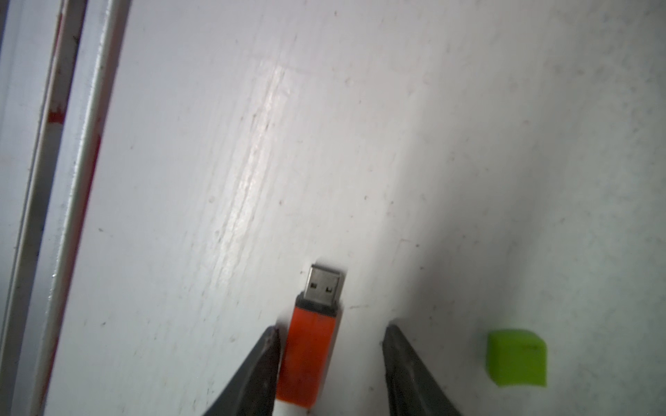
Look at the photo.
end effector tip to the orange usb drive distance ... 1.0 cm
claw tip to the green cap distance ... 7.0 cm
